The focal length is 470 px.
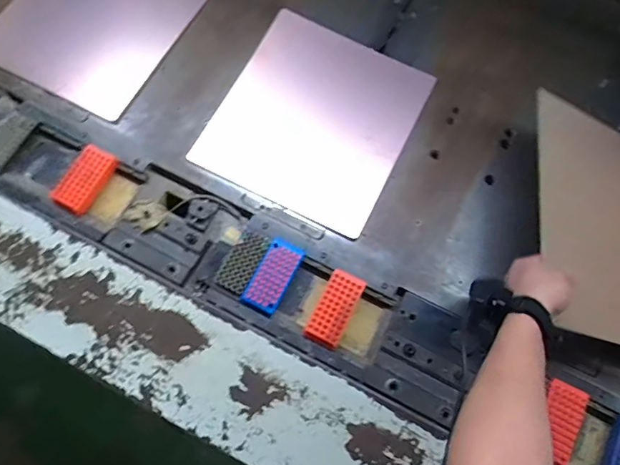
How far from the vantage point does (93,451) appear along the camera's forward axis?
58.64 inches

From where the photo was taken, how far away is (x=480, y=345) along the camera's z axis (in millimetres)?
721

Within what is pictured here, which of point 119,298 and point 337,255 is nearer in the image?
point 119,298

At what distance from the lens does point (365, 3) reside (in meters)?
1.044

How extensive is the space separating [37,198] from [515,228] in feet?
2.673

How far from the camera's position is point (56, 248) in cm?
71.0

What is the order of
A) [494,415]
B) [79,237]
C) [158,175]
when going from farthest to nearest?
[158,175] → [79,237] → [494,415]

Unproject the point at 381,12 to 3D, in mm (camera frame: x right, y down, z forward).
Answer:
(157, -481, 1025)

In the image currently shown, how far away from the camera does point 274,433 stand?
63.7 cm

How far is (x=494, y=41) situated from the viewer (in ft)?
2.980

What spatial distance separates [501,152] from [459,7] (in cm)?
31.5

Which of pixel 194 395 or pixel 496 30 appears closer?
pixel 194 395

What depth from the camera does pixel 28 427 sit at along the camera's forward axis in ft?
4.782

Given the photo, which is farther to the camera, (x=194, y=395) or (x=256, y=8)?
(x=256, y=8)

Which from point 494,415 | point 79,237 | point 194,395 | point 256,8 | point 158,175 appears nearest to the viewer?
point 494,415

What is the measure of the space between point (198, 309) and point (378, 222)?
32.2 cm

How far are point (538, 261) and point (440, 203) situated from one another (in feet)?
0.802

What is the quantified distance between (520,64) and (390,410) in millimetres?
736

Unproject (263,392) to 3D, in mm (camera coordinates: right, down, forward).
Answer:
(-65, 223, 653)

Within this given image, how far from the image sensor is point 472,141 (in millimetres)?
866

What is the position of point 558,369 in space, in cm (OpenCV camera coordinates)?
(37.7, 20.8, 70.9)

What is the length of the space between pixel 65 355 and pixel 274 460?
1.072 feet

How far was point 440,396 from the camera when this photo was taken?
2.310ft
